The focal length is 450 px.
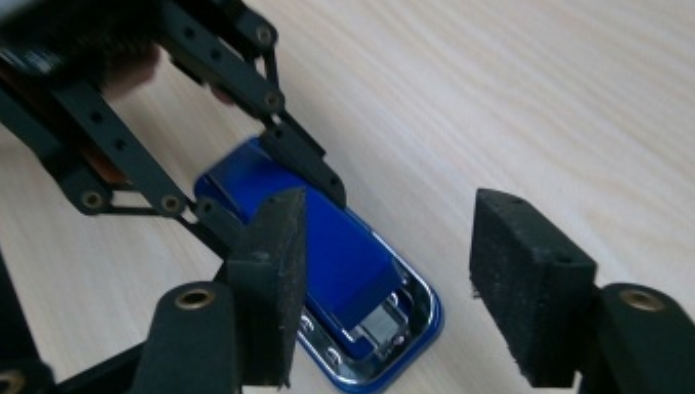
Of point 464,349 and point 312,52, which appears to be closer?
point 464,349

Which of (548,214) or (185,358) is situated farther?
(548,214)

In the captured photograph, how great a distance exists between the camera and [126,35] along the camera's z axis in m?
0.14

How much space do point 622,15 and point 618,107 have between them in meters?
0.07

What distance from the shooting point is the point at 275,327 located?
2.82 inches

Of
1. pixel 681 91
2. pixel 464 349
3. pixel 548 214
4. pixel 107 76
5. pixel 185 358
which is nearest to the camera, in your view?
pixel 185 358

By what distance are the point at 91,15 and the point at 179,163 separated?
0.400 ft

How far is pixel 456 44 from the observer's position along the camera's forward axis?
26.1 centimetres

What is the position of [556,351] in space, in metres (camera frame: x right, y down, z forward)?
(0.035, 0.026, 0.073)

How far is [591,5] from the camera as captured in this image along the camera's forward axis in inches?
10.38

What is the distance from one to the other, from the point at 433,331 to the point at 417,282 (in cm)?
2.1

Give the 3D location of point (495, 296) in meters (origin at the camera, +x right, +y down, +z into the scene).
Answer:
(0.029, 0.020, 0.089)

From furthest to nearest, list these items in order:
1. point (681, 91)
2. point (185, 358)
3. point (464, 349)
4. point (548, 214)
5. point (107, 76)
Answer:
point (681, 91), point (548, 214), point (464, 349), point (107, 76), point (185, 358)

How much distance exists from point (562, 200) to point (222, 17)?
17.0cm

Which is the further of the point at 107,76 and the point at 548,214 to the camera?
the point at 548,214

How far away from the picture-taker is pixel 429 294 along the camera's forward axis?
186mm

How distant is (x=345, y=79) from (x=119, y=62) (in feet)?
0.42

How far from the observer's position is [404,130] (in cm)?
23.9

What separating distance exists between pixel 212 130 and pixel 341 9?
0.374 feet

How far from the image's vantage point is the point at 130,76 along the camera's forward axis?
0.17 meters

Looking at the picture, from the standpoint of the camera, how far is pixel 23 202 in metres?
0.25

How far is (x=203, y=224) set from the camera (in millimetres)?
152

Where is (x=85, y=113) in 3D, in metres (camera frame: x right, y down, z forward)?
(-0.079, -0.025, 0.134)
